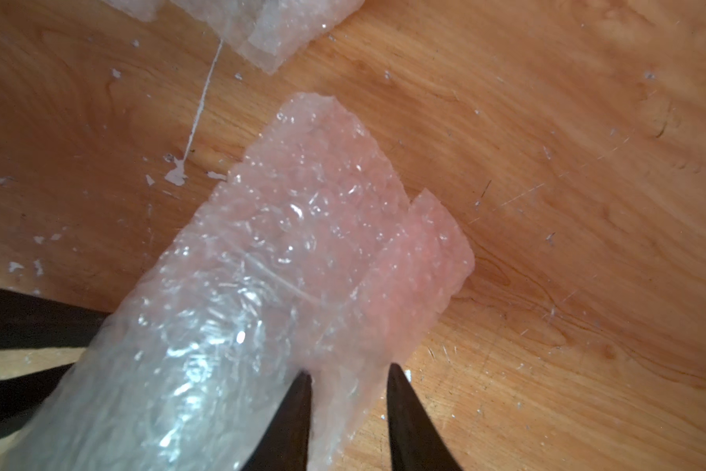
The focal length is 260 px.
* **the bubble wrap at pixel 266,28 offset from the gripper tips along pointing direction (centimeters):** 10
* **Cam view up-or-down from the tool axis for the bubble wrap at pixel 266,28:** up
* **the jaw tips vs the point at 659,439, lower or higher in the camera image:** higher
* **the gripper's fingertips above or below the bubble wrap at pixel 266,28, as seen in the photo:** below
